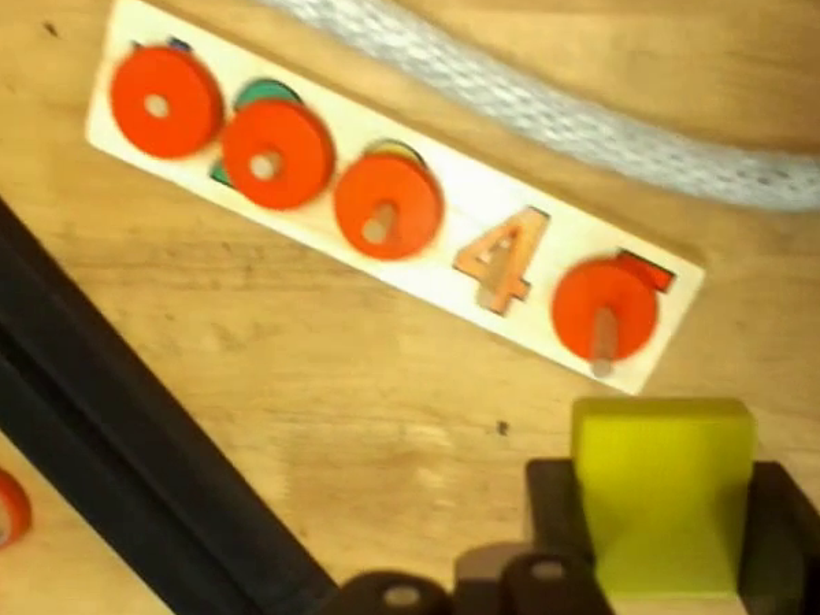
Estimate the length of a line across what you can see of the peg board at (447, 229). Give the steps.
Real size ≈ 21.7 cm
Opposite edges: (99, 64), (674, 337)
Size in pixels = √((674 - 99)² + (337 - 64)²) = 637 px
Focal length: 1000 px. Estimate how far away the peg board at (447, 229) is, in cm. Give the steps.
Distance from the camera = focal length × real size / size in pixels = 1000 × 21.7 / 637 = 34.1 cm
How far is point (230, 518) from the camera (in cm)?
41.7
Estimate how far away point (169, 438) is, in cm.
40.3
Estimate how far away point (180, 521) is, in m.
0.426
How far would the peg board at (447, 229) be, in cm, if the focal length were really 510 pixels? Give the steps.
Distance from the camera = focal length × real size / size in pixels = 510 × 21.7 / 637 = 17.4 cm
